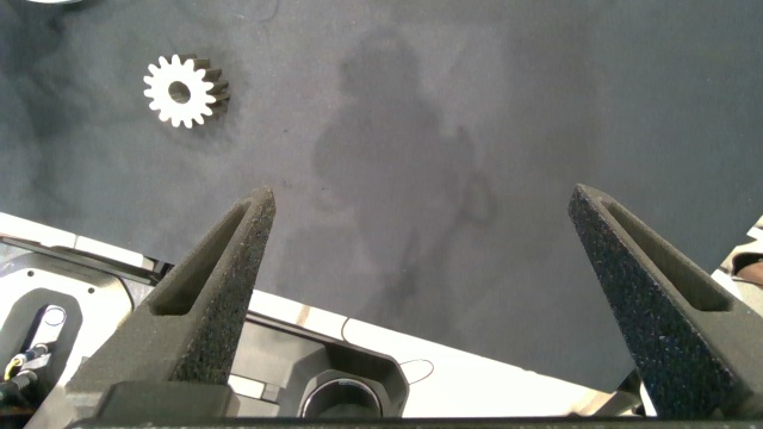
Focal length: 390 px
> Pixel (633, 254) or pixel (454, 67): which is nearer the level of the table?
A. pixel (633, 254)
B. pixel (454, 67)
B. pixel (454, 67)
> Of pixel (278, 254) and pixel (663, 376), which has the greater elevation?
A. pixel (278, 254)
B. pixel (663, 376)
B. pixel (663, 376)
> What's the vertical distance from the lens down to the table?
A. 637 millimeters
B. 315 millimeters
B. 315 millimeters
